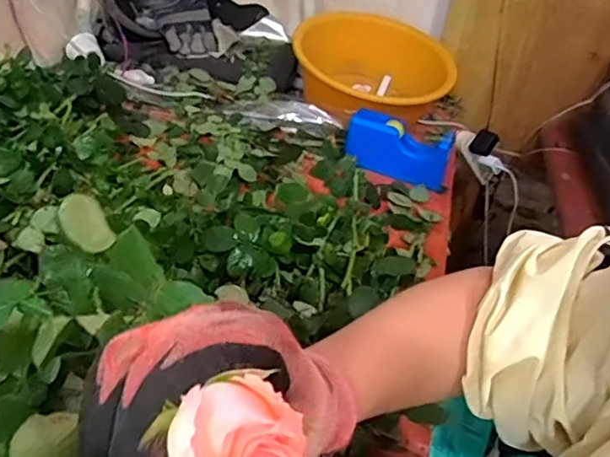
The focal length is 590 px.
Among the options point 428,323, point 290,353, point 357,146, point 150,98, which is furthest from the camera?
point 150,98

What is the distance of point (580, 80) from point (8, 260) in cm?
137.2

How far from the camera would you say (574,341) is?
34.7 centimetres

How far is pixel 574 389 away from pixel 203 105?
110.9 centimetres

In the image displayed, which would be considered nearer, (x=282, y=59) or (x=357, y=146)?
(x=357, y=146)

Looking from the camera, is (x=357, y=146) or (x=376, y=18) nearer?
(x=357, y=146)

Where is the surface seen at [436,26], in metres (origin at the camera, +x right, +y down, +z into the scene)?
(0.377, -0.579, 1.697)

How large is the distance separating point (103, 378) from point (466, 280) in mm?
272

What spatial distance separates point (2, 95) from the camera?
93.6 cm

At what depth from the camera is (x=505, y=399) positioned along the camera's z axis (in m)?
0.374

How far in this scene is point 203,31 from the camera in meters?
1.460

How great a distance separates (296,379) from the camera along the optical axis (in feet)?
0.792

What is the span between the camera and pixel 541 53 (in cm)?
145.9

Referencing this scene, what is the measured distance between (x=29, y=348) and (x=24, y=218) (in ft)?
1.635

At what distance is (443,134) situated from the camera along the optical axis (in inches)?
56.62

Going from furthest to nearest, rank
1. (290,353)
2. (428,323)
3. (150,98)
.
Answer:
(150,98)
(428,323)
(290,353)

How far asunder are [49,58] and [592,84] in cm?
134.5

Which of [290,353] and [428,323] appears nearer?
[290,353]

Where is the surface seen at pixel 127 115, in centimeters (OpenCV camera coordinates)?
(-37.4, -24.0, 123.3)

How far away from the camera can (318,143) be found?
1242mm

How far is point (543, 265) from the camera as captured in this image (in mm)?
393

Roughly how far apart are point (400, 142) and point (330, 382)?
3.092 ft

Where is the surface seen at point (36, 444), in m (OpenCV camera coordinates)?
(-0.107, 0.086, 0.232)
